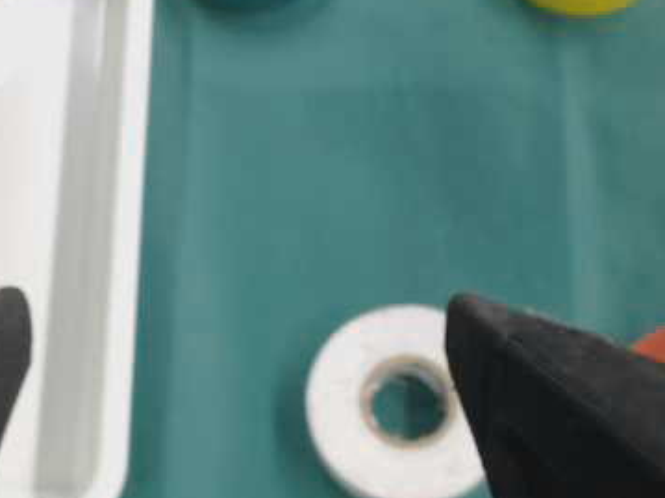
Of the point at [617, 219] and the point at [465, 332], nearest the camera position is the point at [465, 332].
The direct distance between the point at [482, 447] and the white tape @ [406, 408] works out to 31.4 cm.
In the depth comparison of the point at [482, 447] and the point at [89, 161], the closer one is the point at [482, 447].
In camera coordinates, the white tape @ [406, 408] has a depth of 46.5 cm.
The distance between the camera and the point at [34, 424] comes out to 45.9 cm.
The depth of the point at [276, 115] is 51.4 cm.
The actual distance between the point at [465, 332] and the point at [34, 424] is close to 33.6 cm.
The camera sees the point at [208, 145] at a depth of 50.8 cm.
